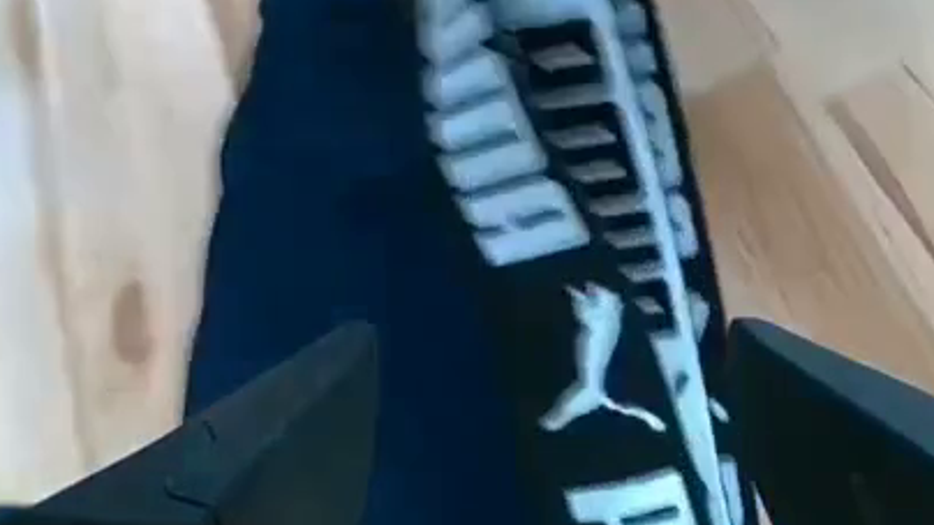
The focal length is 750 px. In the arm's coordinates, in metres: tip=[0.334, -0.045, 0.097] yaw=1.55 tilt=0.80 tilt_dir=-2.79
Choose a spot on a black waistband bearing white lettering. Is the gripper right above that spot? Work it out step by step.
Black waistband bearing white lettering: pixel (606, 246)
Going straight down, the gripper lands at: (615, 393)
Error right in the image ≈ 0.002 m
Error up in the image ≈ 0.025 m
Image right, in the arm's axes = (cos(yaw), sin(yaw)) = (cos(1.55), sin(1.55)) = (0.021, 1.000)
Image up, in the arm's axes = (-sin(yaw), cos(yaw)) = (-1.000, 0.021)
Move = error right × image right + error up × image up = 0.002 × (0.021, 1.000) + 0.025 × (-1.000, 0.021) = (-0.025, 0.003) m
Goal = tip + move = (0.334, -0.045) + (-0.025, 0.003) = (0.309, -0.042) m
Length of the move = √((-0.025)² + 0.003²) = 0.025 m
Lined up (within 0.02 m)? 0.025 ≥ 0.02, so no
